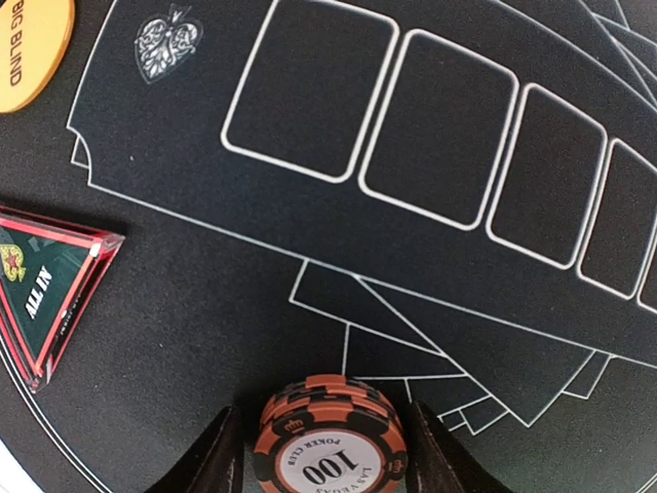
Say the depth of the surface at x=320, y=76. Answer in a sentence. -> The surface at x=320, y=76 sits 8.0 cm from the camera.
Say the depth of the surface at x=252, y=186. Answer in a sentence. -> The surface at x=252, y=186 sits 8.5 cm from the camera.
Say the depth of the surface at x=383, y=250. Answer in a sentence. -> The surface at x=383, y=250 sits 8.7 cm from the camera.
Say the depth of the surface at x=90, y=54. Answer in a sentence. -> The surface at x=90, y=54 sits 7.9 cm from the camera.
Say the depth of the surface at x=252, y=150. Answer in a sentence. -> The surface at x=252, y=150 sits 8.3 cm from the camera.
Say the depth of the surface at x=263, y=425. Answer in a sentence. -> The surface at x=263, y=425 sits 8.3 cm from the camera.
